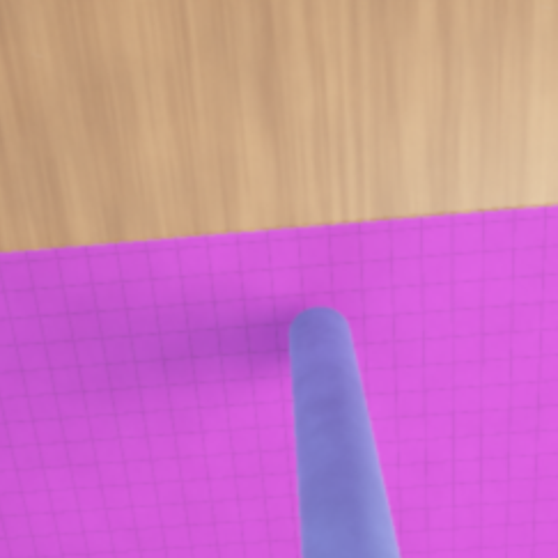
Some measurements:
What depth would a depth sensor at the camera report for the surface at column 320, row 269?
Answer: about 47.5 inches
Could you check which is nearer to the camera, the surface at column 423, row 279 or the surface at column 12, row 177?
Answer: the surface at column 12, row 177
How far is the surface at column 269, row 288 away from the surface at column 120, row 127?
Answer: about 33.6 inches
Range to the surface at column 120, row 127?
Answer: about 14.4 inches
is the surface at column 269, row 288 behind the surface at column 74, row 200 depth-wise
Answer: yes
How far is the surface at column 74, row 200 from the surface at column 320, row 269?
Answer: about 33.2 inches
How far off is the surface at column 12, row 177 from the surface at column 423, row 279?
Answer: about 35.5 inches
